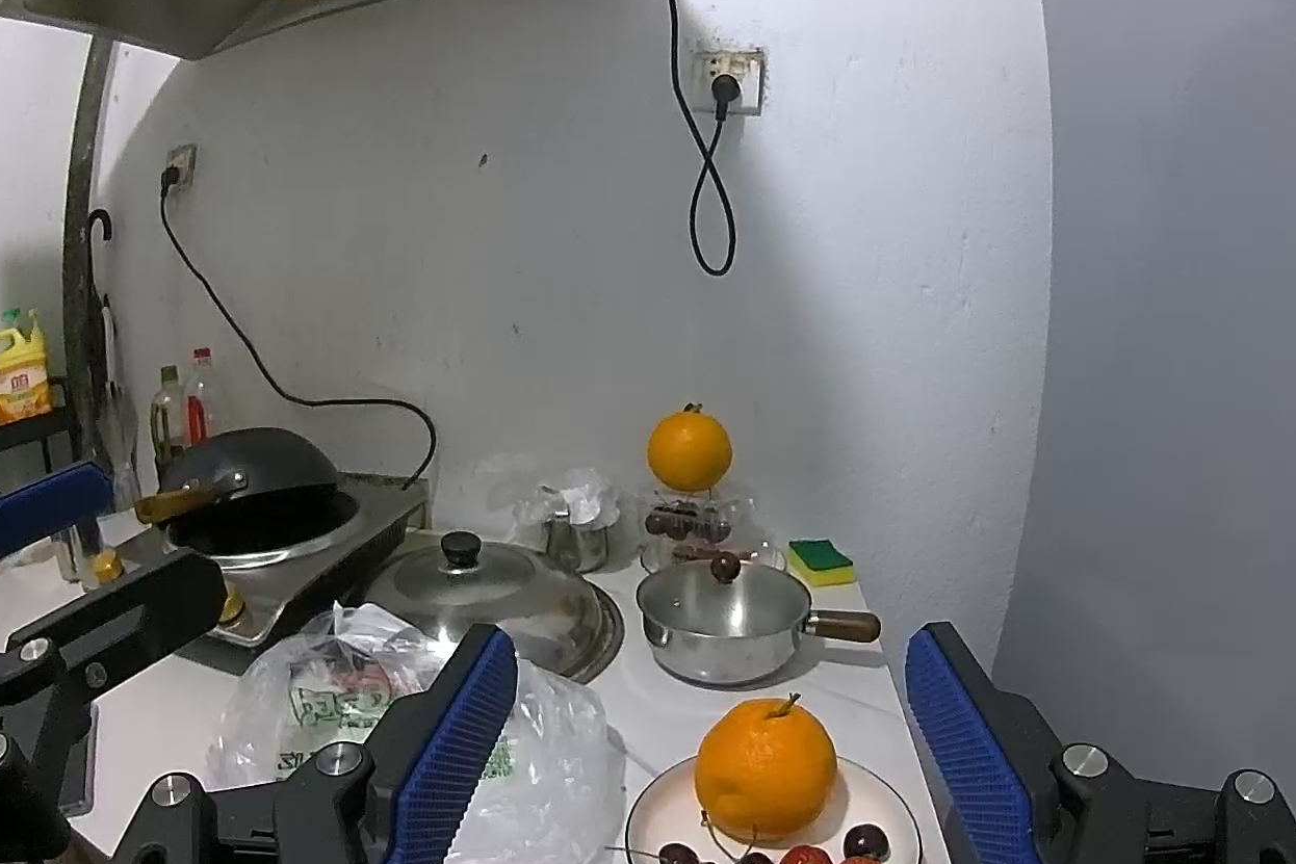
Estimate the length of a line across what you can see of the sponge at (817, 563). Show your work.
Actual span ≈ 8.4 cm
Opposite edges: (787, 563), (852, 563)
Span in the image = 852 - 787 = 65 px
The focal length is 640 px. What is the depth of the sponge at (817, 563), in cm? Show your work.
Depth = focal length × actual span / span in the image = 640 × 8.4 / 65 = 82.7 cm
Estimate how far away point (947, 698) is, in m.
0.100
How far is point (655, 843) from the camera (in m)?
0.361
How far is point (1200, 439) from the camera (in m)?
0.347
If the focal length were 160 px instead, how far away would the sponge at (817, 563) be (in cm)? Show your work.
Depth = focal length × actual span / span in the image = 160 × 8.4 / 65 = 20.7 cm
